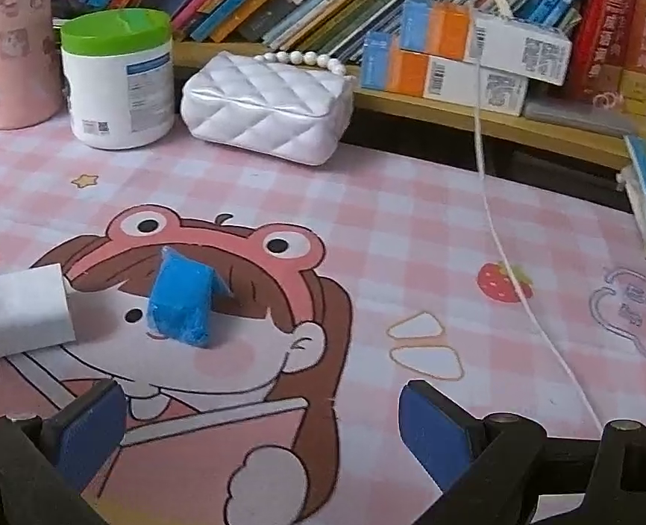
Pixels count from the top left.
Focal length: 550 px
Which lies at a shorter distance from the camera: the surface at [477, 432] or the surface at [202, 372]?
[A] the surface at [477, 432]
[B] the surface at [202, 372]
A
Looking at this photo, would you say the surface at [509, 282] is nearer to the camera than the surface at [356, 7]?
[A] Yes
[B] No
A
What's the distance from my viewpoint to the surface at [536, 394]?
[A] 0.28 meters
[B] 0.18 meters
A
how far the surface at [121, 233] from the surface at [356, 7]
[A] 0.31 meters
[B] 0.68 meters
A
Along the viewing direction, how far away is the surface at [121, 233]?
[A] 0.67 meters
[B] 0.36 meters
B
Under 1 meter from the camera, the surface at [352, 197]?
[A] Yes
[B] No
A
